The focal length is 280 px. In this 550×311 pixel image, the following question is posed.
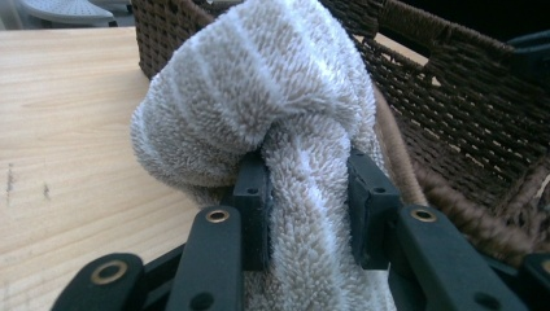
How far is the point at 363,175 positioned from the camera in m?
0.082

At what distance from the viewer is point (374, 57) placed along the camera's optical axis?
37.2 cm

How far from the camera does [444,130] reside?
1.066 ft

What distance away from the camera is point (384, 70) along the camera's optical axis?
0.365 metres

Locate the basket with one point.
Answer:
(467, 110)

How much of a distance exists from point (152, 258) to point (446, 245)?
0.574 ft

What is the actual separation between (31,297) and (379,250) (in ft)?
0.617

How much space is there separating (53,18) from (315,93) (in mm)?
1982

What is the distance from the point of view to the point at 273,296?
0.080 meters

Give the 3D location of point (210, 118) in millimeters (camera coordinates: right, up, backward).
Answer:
(-20, 11, -88)

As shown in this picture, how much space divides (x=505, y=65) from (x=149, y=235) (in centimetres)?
35.4

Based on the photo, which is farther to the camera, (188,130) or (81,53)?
(81,53)

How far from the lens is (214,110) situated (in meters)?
0.087

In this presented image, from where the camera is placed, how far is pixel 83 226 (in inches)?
7.45

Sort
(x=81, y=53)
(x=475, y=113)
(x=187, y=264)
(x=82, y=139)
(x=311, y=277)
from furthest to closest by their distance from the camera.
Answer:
1. (x=81, y=53)
2. (x=475, y=113)
3. (x=82, y=139)
4. (x=311, y=277)
5. (x=187, y=264)

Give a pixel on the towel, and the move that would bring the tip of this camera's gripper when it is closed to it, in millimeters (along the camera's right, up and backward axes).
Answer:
(260, 83), offset (-15, 28, 30)

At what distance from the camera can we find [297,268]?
3.07 inches

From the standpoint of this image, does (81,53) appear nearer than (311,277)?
No

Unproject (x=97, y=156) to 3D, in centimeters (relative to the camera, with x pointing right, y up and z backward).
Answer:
(-14.8, -0.1, -23.5)
